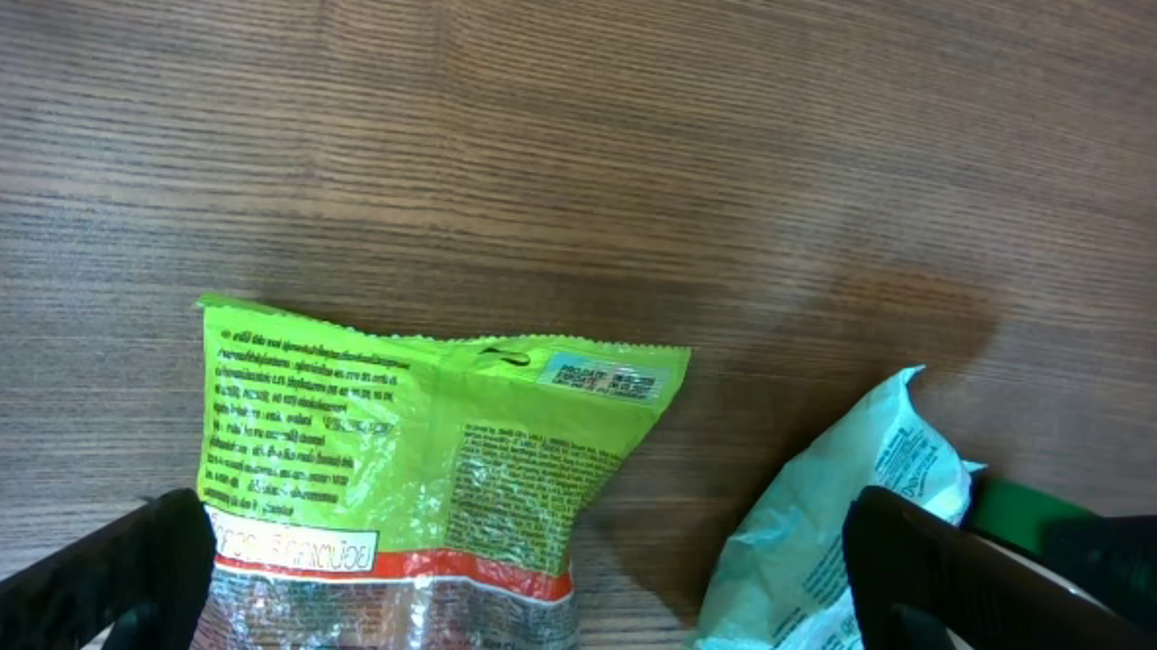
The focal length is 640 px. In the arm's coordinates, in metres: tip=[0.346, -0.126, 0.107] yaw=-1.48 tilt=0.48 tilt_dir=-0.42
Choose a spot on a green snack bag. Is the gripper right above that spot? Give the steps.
Green snack bag: pixel (410, 455)
Spot straight below the gripper: (451, 403)
Error right in the picture ≈ -0.012 m
Error up in the picture ≈ -0.015 m
Picture right, in the arm's axes = (cos(yaw), sin(yaw)) = (cos(-1.48), sin(-1.48)) = (0.091, -0.996)
Picture up, in the arm's axes = (-sin(yaw), cos(yaw)) = (0.996, 0.091)
Move = error right * picture right + error up * picture up = -0.012 * (0.091, -0.996) + (-0.015) * (0.996, 0.091) = (-0.016, 0.011) m
Goal = tip + move = (0.346, -0.126) + (-0.016, 0.011) = (0.330, -0.115) m
Length of the move = sqrt((-0.016)^2 + 0.011^2) = 0.019 m
Lined up (within 0.02 m)? 0.019 < 0.02, so yes
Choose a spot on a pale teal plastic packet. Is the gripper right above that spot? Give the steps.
Pale teal plastic packet: pixel (780, 598)
Spot straight below the gripper: (451, 403)
Error right in the picture ≈ 0.111 m
Error up in the picture ≈ -0.072 m
Picture right, in the arm's axes = (cos(yaw), sin(yaw)) = (cos(-1.48), sin(-1.48)) = (0.091, -0.996)
Picture up, in the arm's axes = (-sin(yaw), cos(yaw)) = (0.996, 0.091)
Move = error right * picture right + error up * picture up = 0.111 * (0.091, -0.996) + (-0.072) * (0.996, 0.091) = (-0.062, -0.117) m
Goal = tip + move = (0.346, -0.126) + (-0.062, -0.117) = (0.284, -0.243) m
Length of the move = sqrt((-0.062)^2 + (-0.117)^2) = 0.132 m
Lined up (within 0.02 m)? 0.132 >= 0.02, so no
